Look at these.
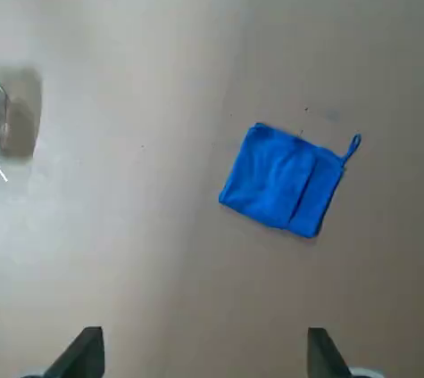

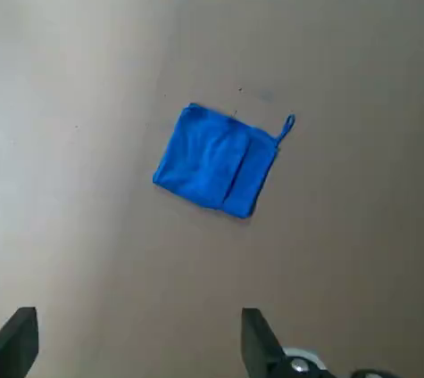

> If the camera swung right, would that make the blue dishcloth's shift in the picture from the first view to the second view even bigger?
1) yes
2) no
1)
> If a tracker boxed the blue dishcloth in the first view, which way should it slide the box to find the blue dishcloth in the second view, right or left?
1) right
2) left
2)
